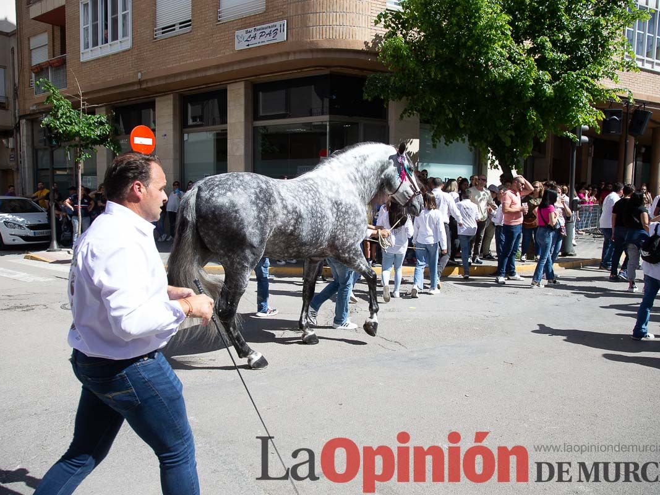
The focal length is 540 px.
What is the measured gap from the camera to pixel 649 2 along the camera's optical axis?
20.0 metres

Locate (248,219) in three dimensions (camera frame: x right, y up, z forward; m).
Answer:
(-0.74, 0.25, 4.94)

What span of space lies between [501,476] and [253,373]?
2497 mm

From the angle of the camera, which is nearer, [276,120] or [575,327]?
[575,327]

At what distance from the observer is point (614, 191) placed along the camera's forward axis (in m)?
12.2

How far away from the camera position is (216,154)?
1724 cm

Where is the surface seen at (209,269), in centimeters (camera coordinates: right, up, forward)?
(-261, -47, 1172)

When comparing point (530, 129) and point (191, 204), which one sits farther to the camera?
point (530, 129)

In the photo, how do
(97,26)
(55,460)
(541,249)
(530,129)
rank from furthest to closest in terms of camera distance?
1. (97,26)
2. (530,129)
3. (541,249)
4. (55,460)

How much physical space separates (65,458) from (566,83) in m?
11.6

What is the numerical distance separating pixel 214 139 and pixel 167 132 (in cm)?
187

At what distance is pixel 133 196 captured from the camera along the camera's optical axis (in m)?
2.34

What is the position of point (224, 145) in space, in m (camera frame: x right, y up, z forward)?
(-3.29, 3.18, 16.98)

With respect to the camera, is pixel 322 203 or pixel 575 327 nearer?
pixel 322 203

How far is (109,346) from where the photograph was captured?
2.18 metres

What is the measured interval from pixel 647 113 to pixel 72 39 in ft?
62.7

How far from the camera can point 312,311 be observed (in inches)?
265

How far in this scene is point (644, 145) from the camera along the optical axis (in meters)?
30.3

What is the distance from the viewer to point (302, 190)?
213 inches

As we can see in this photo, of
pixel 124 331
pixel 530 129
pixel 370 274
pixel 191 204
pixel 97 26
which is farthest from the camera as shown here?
pixel 97 26

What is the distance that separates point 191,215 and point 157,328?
9.65 ft

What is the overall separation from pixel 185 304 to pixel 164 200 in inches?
23.6

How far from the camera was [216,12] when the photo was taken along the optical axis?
15.3 m
